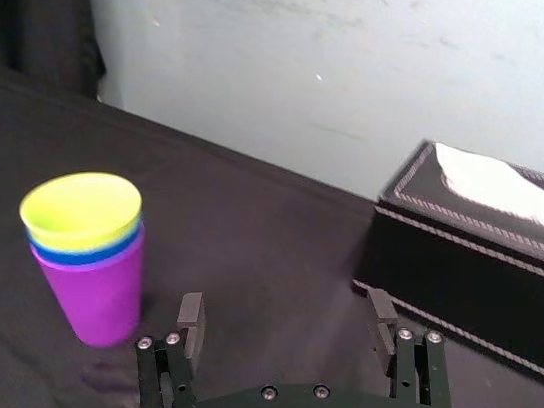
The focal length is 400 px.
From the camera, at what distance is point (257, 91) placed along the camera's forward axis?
0.776 meters

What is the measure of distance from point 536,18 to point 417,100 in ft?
0.575

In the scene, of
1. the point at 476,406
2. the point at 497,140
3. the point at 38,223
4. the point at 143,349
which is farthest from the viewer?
the point at 497,140

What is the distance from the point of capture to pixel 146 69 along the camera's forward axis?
92.0cm

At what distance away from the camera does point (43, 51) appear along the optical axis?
31.90 inches

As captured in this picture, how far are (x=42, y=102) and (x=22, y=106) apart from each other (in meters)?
0.029

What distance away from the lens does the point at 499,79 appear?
1.801 feet

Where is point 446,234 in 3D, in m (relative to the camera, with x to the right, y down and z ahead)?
(0.115, 0.020, 0.262)

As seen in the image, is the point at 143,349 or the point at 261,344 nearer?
the point at 143,349

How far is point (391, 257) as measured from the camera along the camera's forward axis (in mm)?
296

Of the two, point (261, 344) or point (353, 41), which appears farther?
point (353, 41)

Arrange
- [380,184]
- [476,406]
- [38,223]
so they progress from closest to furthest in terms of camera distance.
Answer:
1. [38,223]
2. [476,406]
3. [380,184]

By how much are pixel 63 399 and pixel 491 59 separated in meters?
0.616

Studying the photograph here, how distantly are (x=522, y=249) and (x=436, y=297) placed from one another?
0.070 meters

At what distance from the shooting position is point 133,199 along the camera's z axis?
0.233 metres

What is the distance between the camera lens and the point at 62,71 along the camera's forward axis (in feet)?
2.723

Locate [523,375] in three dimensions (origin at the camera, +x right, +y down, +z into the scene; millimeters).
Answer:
(175, 120, 278)

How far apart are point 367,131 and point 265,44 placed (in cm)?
24.7

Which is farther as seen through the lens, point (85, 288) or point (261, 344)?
point (261, 344)

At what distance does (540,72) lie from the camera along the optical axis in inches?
20.51

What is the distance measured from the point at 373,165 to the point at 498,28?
275 millimetres

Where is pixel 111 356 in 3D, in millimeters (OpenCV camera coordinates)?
(-107, 101, 258)

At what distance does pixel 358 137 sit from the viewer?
0.703 metres
